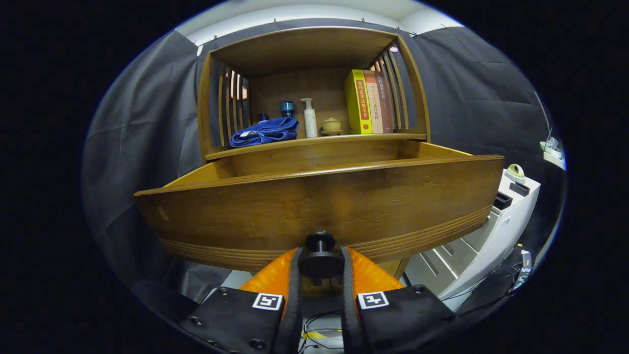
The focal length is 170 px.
Could you tell me how far apart the small lidded cup at (331, 125) and the surface at (261, 221) really are?
A: 56.9 cm
B: 101.6 cm
C: 31.9 cm
A
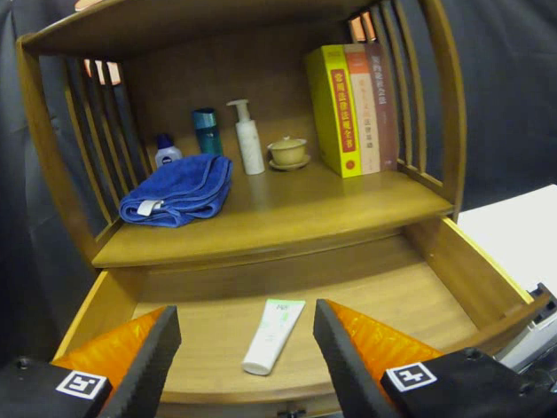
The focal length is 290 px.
Could you tell me how far apart the surface at (26, 287) and the tube at (275, 335) really are?
A: 88.1 cm
B: 162.5 cm
A
